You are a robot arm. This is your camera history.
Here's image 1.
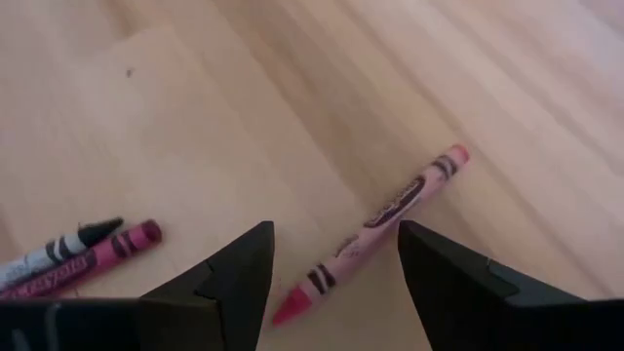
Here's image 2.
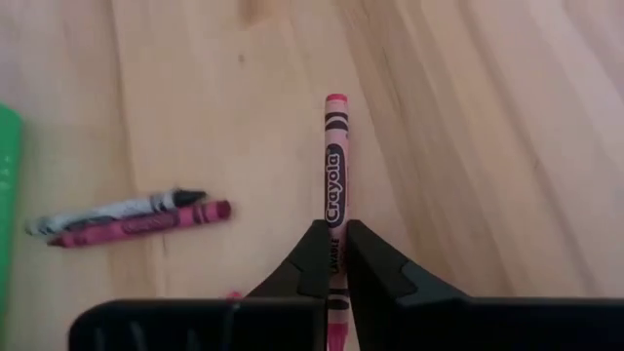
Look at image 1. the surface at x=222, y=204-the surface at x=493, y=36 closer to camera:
surface at x=222, y=204
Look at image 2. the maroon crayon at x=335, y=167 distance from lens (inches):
4
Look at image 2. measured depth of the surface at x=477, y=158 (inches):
5
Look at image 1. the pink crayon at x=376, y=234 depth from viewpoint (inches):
4
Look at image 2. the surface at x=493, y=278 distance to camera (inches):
4
